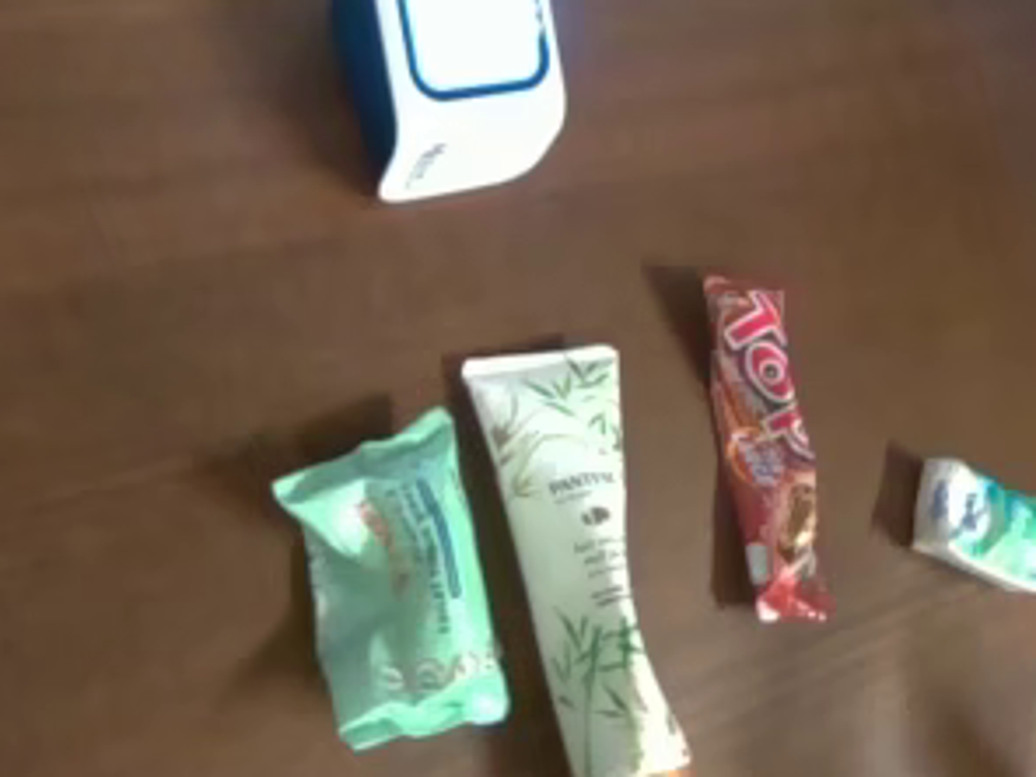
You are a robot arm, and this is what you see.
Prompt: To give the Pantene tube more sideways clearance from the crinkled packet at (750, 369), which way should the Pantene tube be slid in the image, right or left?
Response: Left

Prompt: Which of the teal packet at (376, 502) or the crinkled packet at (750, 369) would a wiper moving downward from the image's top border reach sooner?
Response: The crinkled packet

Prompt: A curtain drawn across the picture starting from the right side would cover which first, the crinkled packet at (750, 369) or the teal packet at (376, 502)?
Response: The crinkled packet

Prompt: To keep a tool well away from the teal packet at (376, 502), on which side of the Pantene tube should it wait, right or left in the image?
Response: Right

